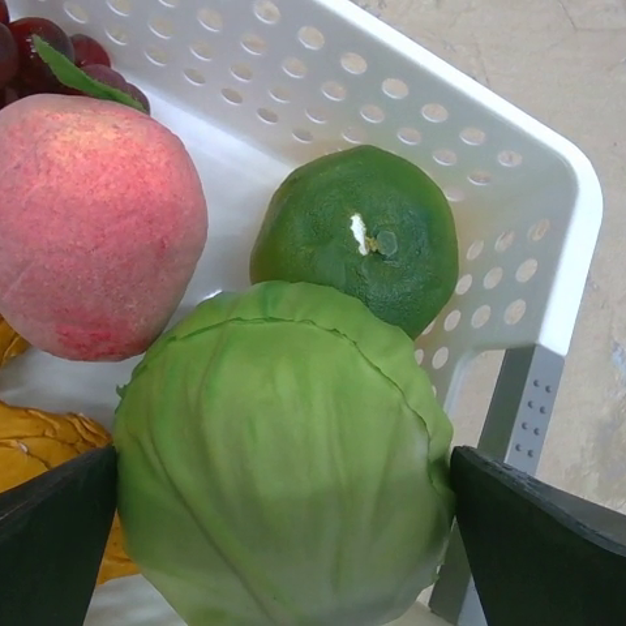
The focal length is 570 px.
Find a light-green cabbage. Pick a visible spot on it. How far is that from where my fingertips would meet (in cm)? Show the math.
Where the fingertips would meet: at (282, 459), depth ≈ 14.6 cm
Light-green cabbage: at (283, 427), depth ≈ 11.3 cm
Ahead = object depth − fingertip depth = 11.3 − 14.6 = -3.3 cm
Right of the fingertips ≈ 0.1 cm
Down from the fingertips ≈ -1.5 cm
Straight-line distance = √(ahead² + right² + down²) = √((-3.3)² + 0.1² + (-1.5)²) = 3.6 cm
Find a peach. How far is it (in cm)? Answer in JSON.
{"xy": [80, 218], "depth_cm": 14.2}
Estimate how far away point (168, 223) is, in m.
0.154
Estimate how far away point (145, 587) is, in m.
0.195
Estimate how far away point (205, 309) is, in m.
0.138
